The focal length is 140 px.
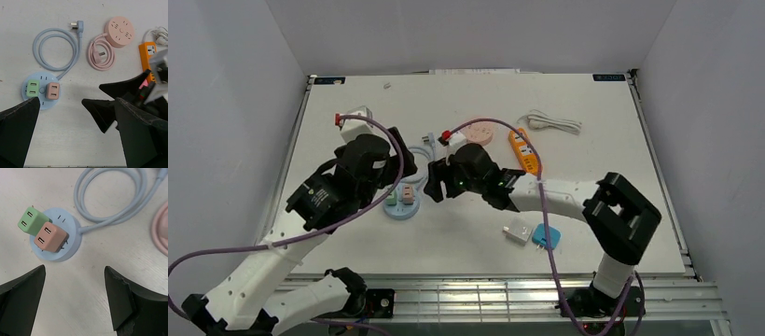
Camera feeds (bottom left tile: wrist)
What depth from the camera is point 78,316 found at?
24.5 centimetres

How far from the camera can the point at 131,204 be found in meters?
0.222

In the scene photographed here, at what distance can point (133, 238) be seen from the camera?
231mm

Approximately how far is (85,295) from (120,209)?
165 millimetres

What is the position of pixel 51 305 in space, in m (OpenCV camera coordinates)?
(-0.064, 0.105, 0.266)

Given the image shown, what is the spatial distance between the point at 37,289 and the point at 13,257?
227 mm

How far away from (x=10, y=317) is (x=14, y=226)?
0.971 ft

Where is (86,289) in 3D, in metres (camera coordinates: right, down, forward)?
(0.005, 0.068, 0.246)

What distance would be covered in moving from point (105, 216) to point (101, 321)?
185 millimetres

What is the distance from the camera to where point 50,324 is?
0.261 m

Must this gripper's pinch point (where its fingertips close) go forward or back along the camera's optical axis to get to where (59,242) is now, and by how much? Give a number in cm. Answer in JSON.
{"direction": "forward", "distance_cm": 7.4}

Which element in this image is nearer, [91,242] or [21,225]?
[21,225]

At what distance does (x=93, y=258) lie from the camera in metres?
0.250

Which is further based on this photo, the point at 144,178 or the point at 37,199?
the point at 37,199

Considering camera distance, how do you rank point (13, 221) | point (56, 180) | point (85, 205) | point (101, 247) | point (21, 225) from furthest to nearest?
point (13, 221), point (56, 180), point (85, 205), point (101, 247), point (21, 225)

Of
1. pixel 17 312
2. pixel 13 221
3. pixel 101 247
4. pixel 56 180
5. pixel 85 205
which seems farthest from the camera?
pixel 13 221

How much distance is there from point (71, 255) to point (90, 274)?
0.166 feet

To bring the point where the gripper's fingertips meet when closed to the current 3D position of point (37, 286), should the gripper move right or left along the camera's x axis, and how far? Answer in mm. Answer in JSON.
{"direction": "left", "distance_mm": 32}

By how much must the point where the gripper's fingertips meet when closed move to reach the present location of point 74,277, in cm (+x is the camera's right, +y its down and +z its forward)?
(-0.8, 3.0, 10.8)

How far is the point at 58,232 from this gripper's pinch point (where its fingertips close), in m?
0.079

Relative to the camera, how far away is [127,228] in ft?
0.775

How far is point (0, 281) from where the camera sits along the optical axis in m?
0.319

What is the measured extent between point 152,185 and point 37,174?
25.3 cm

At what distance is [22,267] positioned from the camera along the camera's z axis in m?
0.302

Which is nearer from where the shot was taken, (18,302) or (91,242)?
(18,302)

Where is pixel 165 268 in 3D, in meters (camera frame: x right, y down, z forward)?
(0.123, 0.025, 0.210)

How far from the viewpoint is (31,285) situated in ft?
0.357
